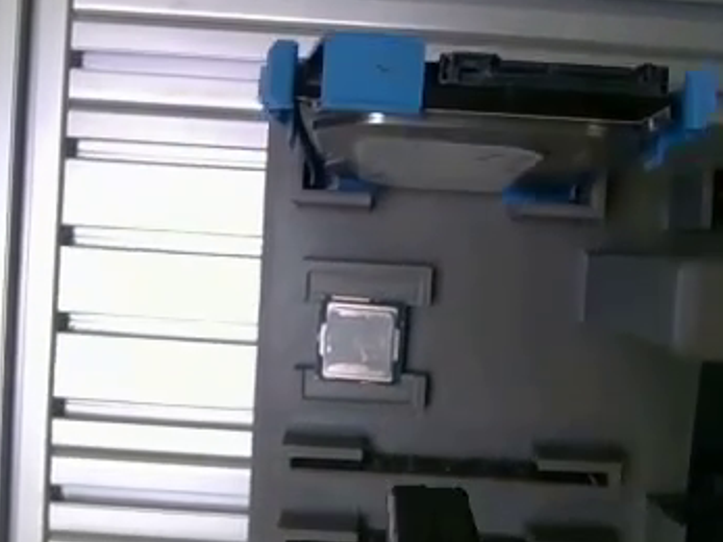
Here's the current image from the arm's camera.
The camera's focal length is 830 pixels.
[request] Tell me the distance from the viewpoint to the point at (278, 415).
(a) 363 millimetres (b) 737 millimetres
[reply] (a) 363 millimetres
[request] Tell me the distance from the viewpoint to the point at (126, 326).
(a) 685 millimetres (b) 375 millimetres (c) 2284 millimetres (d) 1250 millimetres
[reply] (b) 375 millimetres
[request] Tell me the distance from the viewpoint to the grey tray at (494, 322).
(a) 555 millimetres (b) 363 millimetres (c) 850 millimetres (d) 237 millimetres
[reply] (b) 363 millimetres
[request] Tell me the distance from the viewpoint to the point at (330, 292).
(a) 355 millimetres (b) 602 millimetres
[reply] (a) 355 millimetres
